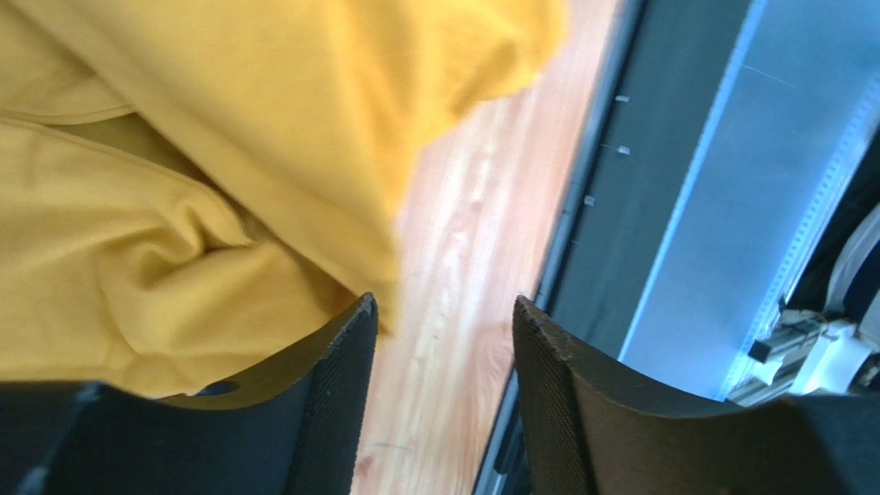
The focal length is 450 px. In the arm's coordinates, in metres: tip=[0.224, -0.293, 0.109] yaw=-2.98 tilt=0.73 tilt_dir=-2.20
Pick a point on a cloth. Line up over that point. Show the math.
Cloth: pixel (206, 190)
Where the gripper would land: (357, 238)
Error right in the picture ≈ -0.058 m
Error up in the picture ≈ 0.029 m
Picture right, in the arm's axes = (cos(yaw), sin(yaw)) = (cos(-2.98), sin(-2.98)) = (-0.987, -0.161)
Picture up, in the arm's axes = (-sin(yaw), cos(yaw)) = (0.161, -0.987)
Move = error right * picture right + error up * picture up = -0.058 * (-0.987, -0.161) + 0.029 * (0.161, -0.987) = (0.062, -0.019) m
New position = tip + move = (0.224, -0.293) + (0.062, -0.019) = (0.286, -0.312) m
Distance to move = sqrt(0.062^2 + (-0.019)^2) = 0.065 m
Lined up before the move (within 0.02 m)? 0.065 >= 0.02, so no
